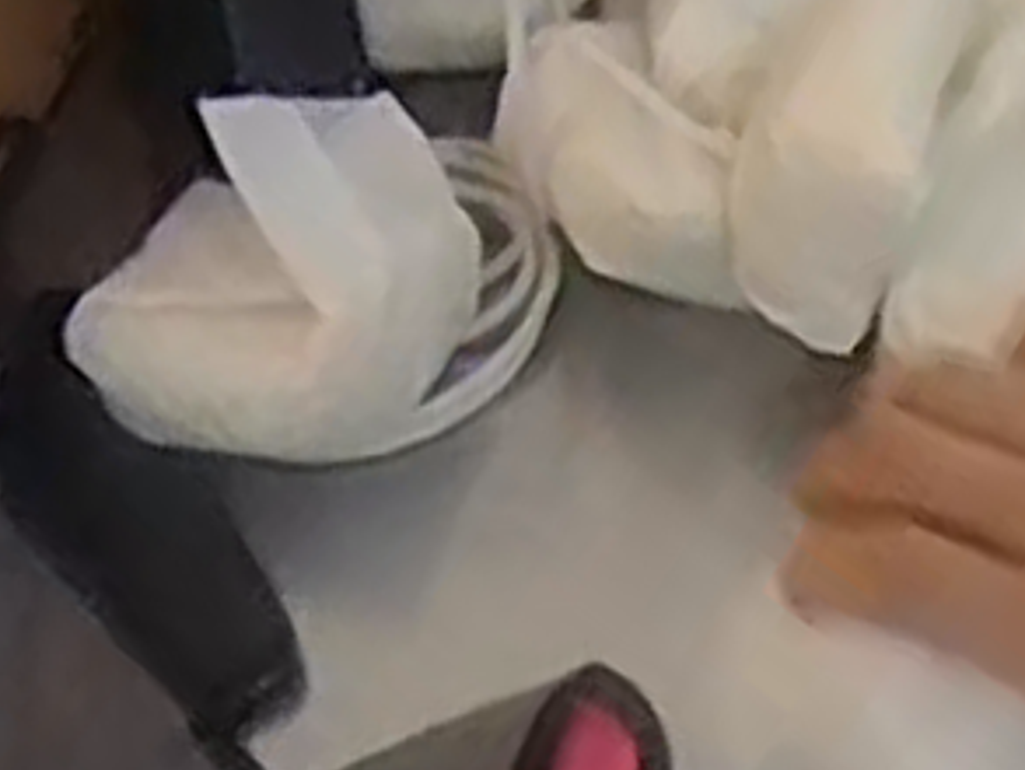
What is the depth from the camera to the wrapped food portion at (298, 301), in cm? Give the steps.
Edges: (76, 301), (477, 298)
Actual size across the view ≈ 10.0 cm
Size in the image = √((477 - 76)² + (301 - 298)²) = 401 px
Focal length ≈ 2300 px
Depth = focal length × actual size / size in the image = 2300 × 10.0 / 401 = 57.4 cm
